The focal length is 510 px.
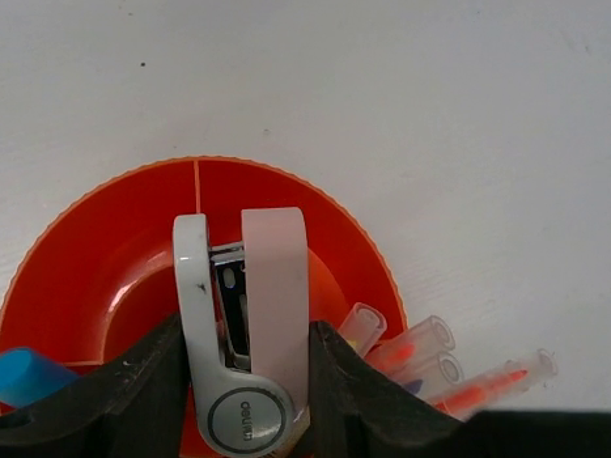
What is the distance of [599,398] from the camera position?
0.291 metres

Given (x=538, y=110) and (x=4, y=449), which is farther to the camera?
(x=538, y=110)

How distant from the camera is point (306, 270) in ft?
0.414

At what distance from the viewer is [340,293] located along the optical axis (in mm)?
246

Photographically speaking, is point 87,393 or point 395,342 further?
point 395,342

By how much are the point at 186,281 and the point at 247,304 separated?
0.016 m

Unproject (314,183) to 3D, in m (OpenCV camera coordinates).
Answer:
(0.005, -0.025, 0.297)

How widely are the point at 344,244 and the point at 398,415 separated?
135 mm

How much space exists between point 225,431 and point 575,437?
4.48 inches

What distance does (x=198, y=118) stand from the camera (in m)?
0.296

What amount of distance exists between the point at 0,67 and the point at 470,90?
0.908 feet

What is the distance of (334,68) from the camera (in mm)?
316

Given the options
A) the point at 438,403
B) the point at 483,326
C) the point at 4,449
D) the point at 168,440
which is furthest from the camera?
the point at 483,326

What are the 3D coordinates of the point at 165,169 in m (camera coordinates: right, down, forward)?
(-0.052, -0.022, 0.190)

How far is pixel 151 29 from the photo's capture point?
0.304 m

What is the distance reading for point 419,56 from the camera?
0.325 meters

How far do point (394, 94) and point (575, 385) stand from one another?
0.643 feet

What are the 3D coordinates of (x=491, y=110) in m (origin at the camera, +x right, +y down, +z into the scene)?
(0.112, -0.071, 0.324)

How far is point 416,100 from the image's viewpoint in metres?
0.318

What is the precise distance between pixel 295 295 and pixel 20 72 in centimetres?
25.0

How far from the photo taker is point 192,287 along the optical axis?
0.400 feet

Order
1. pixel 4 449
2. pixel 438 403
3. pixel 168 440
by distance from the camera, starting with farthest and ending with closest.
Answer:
1. pixel 438 403
2. pixel 168 440
3. pixel 4 449
